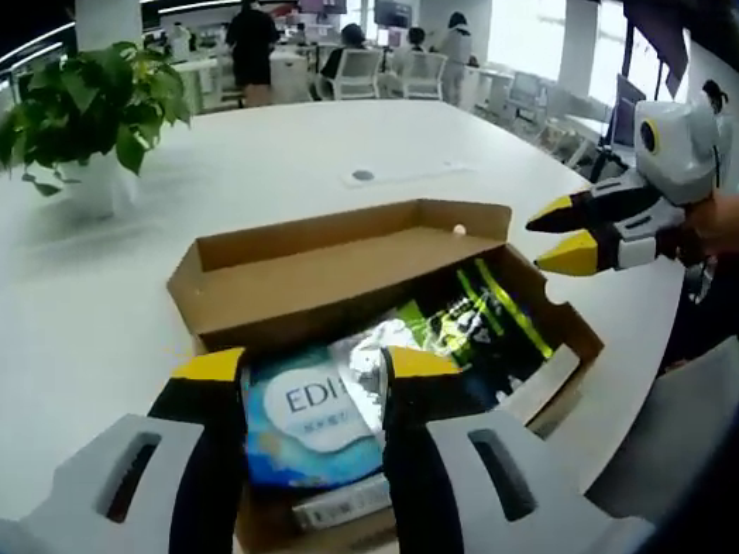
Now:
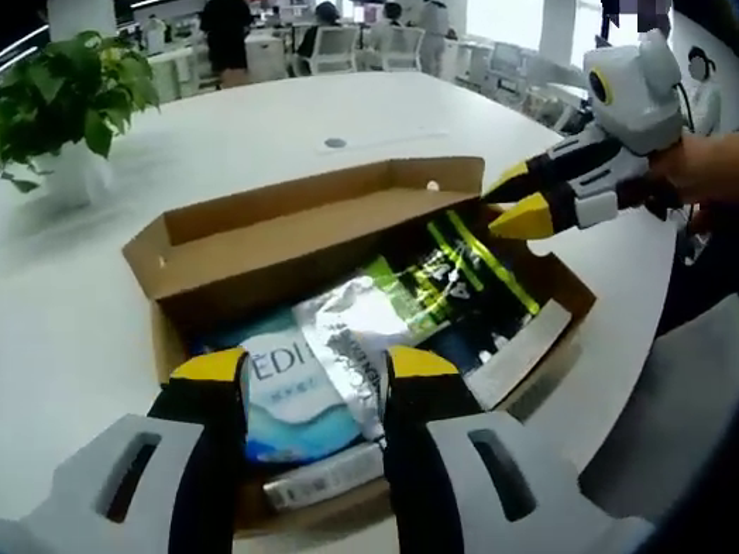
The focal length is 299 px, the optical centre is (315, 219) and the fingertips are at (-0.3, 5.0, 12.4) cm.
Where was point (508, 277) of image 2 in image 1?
[526, 323]
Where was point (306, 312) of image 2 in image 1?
[341, 350]
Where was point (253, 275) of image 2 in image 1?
[296, 315]
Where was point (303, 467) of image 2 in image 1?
[330, 492]
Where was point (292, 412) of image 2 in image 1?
[322, 442]
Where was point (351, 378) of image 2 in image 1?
[378, 411]
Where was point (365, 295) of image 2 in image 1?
[396, 336]
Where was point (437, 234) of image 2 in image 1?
[465, 281]
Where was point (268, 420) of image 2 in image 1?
[298, 448]
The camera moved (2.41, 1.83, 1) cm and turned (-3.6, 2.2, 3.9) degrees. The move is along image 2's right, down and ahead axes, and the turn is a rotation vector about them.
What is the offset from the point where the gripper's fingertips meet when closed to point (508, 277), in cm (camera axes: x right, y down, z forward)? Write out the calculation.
In image 1: (526, 323)
Lens distortion: too large to triangulate
Depth: about 19.8 cm
Right of the camera: about 15.3 cm
Down from the camera: about 4.6 cm
From the fingertips = (right, down, depth) - fingertips = (15.3, 4.6, 19.8) - (-0.3, 5.0, 12.4) = (15.6, -0.4, 7.4) cm
Would closing now pinch that exact spot? no
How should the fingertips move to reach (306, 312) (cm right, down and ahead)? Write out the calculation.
In image 1: (341, 350)
Lens distortion: too large to triangulate
Depth: about 21.3 cm
Right of the camera: about -0.7 cm
Down from the camera: about 6.9 cm
From the fingertips = (right, down, depth) - fingertips = (-0.7, 6.9, 21.3) - (-0.3, 5.0, 12.4) = (-0.4, 1.9, 8.9) cm
Would closing now pinch that exact spot? no
